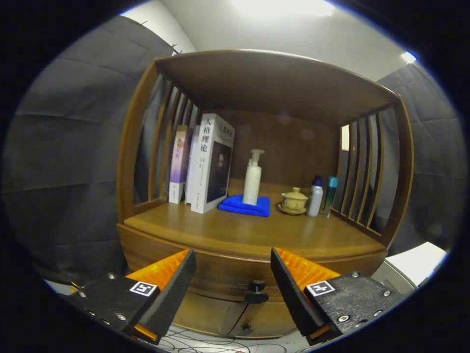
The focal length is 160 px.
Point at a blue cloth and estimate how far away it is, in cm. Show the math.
Location: (233, 205)
Opposite edges: (221, 202), (269, 207)
Apparent size = √((269 - 221)² + (207 - 202)²) = 48 px
Real size ≈ 13.3 cm
Depth = focal length · real size / apparent size = 160 · 13.3 / 48 = 44.3 cm
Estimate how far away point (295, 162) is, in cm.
53.6
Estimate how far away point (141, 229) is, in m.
0.238
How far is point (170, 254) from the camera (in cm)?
22.5
